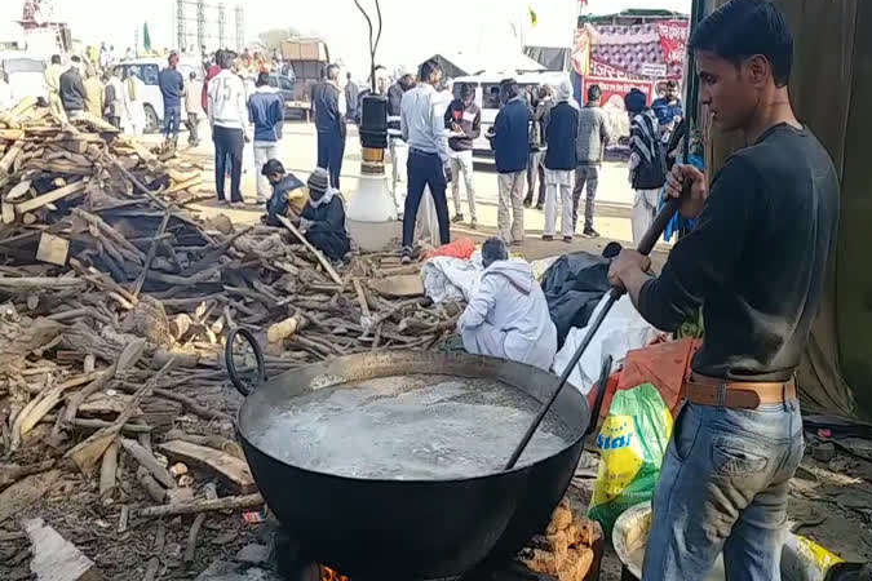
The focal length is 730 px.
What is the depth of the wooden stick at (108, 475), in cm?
413.3
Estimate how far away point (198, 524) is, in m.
3.667
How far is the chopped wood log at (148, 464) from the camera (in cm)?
418.8
